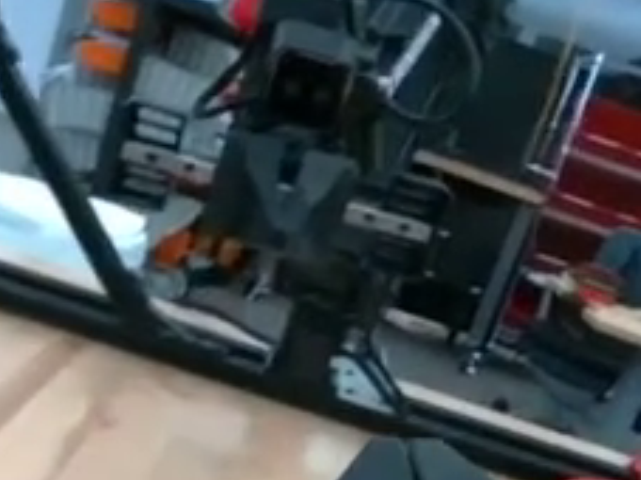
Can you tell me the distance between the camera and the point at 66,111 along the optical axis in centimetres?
277.8

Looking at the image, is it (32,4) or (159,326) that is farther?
(32,4)

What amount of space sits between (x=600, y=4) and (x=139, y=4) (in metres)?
2.94

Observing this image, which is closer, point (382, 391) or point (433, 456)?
point (433, 456)

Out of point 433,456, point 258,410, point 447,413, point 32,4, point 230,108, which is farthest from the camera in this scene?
point 32,4

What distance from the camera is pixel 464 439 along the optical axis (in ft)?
2.51

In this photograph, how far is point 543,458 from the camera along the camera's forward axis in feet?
2.57

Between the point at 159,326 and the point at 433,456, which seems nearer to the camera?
the point at 433,456

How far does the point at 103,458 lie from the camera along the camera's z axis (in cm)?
55.1

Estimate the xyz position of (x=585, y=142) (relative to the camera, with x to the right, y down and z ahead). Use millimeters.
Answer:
(1237, -446, 4310)

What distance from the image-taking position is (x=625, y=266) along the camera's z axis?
3515mm

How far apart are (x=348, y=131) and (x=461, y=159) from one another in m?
3.89

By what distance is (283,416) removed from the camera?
0.72 metres

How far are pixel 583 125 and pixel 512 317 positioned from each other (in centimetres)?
95.7

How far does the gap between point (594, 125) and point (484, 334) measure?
110.9 cm

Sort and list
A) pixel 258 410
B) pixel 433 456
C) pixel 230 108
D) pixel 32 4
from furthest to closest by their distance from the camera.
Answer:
pixel 32 4 > pixel 258 410 > pixel 230 108 > pixel 433 456

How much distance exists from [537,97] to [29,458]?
4078mm

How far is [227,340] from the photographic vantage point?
79.7 centimetres

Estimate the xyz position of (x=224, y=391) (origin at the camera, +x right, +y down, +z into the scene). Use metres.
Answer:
(-0.078, 0.124, 0.736)

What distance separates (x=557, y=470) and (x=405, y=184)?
0.36m

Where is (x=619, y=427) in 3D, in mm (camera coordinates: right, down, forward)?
(976, 613, 2935)

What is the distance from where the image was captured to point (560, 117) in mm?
4348

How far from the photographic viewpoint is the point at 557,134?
434.6 centimetres
